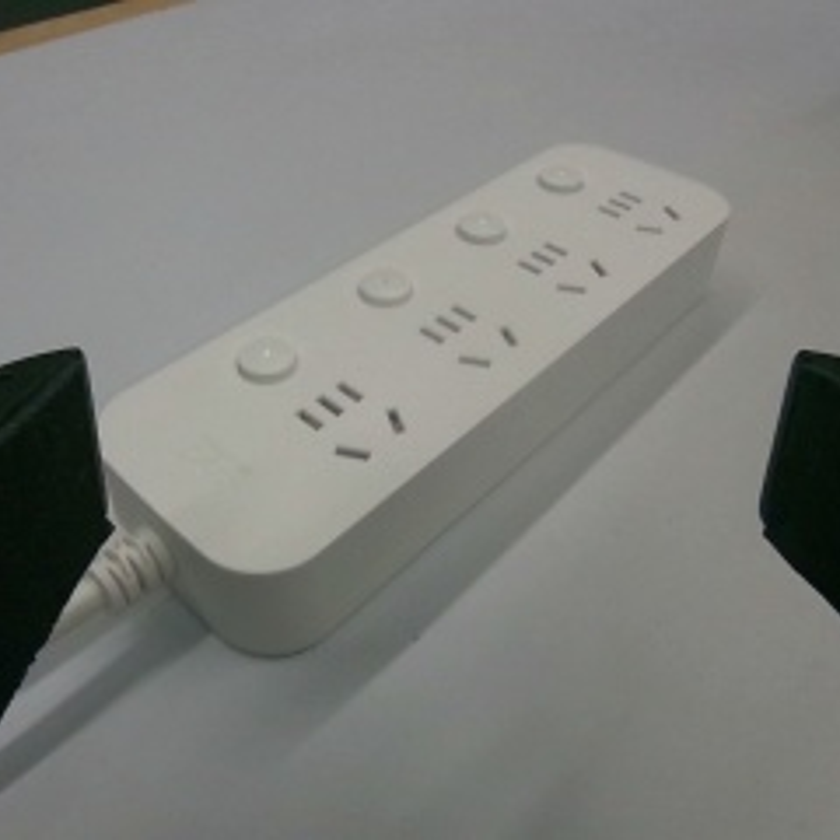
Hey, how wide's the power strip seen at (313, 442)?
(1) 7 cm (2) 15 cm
1
